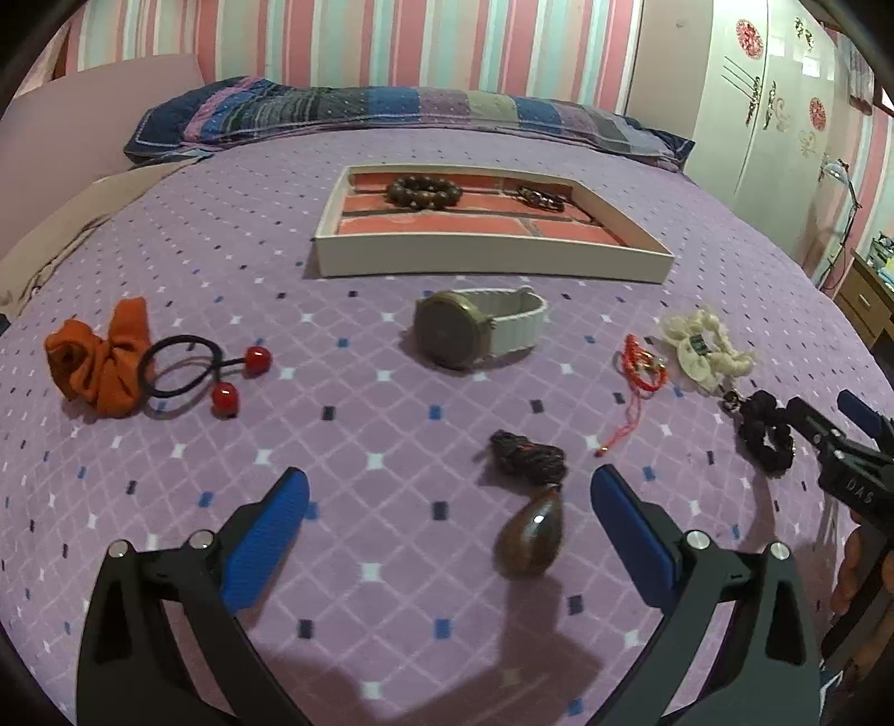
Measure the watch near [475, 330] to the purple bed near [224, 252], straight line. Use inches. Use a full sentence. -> The straight-line distance between the watch near [475, 330] and the purple bed near [224, 252] is 10.6 inches.
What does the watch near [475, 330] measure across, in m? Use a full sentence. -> The watch near [475, 330] has a width of 0.074 meters.
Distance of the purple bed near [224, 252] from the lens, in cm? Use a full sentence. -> Seen from the camera, the purple bed near [224, 252] lies at a depth of 27.2 centimeters.
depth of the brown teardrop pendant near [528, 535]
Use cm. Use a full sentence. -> Looking through the camera, the brown teardrop pendant near [528, 535] is about 11.9 centimeters away.
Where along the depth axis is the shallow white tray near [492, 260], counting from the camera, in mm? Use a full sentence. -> From the lens, the shallow white tray near [492, 260] is about 258 millimeters away.
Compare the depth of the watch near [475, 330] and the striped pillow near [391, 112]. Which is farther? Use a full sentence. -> Of the watch near [475, 330] and the striped pillow near [391, 112], the camera is farther from the striped pillow.
